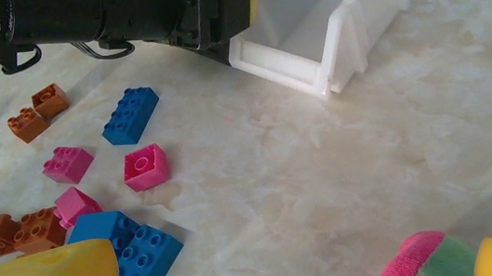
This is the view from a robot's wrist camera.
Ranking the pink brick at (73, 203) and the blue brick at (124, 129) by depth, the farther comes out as the blue brick.
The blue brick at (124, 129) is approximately 3.6 centimeters in width.
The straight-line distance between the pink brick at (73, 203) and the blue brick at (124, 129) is 8.7 centimeters.
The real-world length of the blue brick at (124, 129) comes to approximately 6.7 centimeters.
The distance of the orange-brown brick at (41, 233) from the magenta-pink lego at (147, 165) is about 10.2 centimeters.
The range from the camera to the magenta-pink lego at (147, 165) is 32.3 centimeters.
